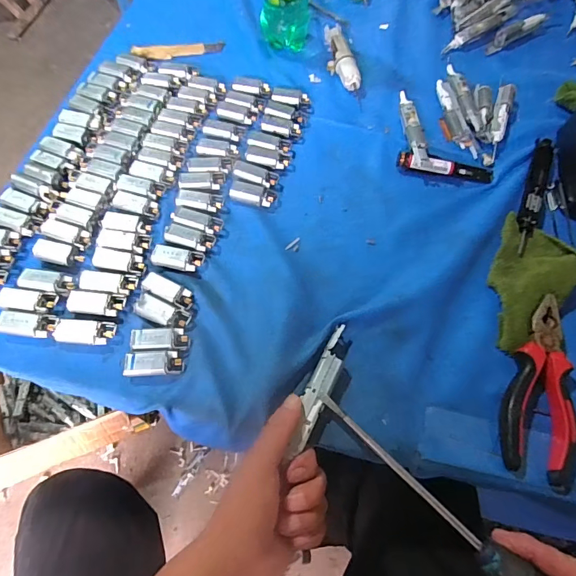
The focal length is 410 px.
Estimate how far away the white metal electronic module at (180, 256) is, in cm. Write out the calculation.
Edges: (151, 252), (202, 264)
True size: about 4.9 cm
Size in the image = sqrt((202 - 151)^2 + (264 - 252)^2) = 52 px
Depth = focal length * true size / size in the image = 410 * 4.9 / 52 = 38.6 cm
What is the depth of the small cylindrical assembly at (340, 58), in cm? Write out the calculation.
Edges: (325, 26), (353, 92)
True size: about 9.0 cm
Size in the image = sqrt((353 - 325)^2 + (92 - 26)^2) = 72 px
Depth = focal length * true size / size in the image = 410 * 9.0 / 72 = 51.2 cm
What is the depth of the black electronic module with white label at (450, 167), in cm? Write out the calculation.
Edges: (397, 160), (492, 175)
True size: about 10.6 cm
Size in the image = sqrt((492 - 397)^2 + (175 - 160)^2) = 96 px
Depth = focal length * true size / size in the image = 410 * 10.6 / 96 = 45.3 cm
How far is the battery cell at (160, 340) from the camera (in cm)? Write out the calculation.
Edges: (129, 339), (190, 339)
True size: about 5.1 cm
Size in the image = 190 - 129 = 61 px
Depth = focal length * true size / size in the image = 410 * 5.1 / 61 = 34.3 cm
